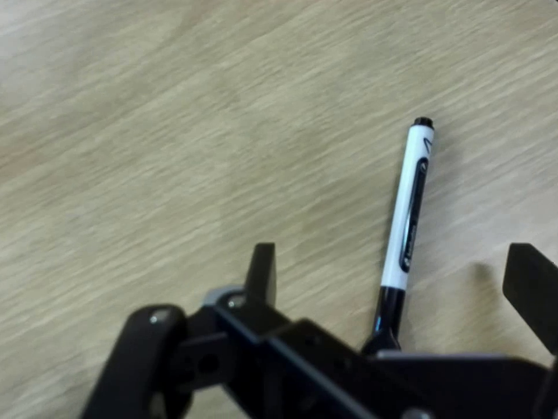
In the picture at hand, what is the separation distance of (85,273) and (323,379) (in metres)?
0.141

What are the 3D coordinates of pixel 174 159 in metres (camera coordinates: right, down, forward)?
(-0.047, -0.023, 0.198)

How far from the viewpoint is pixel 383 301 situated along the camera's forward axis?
6.36 inches

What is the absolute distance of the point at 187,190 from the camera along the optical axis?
19.3 cm

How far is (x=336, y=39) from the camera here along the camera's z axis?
0.205 m

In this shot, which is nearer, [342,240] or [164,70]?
[342,240]

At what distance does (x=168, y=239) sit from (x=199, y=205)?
0.019 meters

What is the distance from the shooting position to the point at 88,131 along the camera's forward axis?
0.683ft

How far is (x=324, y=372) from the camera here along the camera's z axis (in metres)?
0.082

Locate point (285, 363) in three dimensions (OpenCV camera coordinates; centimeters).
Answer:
(0.1, 3.2, 8.8)

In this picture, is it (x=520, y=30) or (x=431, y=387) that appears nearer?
(x=431, y=387)

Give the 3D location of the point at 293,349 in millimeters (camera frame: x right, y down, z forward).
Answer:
(3, 29, 89)

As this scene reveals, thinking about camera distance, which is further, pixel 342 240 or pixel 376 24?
pixel 376 24

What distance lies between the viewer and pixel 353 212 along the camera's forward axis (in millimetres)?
180

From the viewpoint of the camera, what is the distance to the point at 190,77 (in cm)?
20.9

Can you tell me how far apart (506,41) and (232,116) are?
13.3 centimetres

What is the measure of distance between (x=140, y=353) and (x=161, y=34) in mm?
173

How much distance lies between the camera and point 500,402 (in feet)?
0.261

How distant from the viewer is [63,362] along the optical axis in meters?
0.178

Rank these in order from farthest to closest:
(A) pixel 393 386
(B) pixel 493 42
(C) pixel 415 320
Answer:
(B) pixel 493 42
(C) pixel 415 320
(A) pixel 393 386

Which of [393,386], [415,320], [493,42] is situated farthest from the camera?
[493,42]

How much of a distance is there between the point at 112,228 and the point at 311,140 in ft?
0.314

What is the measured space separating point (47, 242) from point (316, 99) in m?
0.135
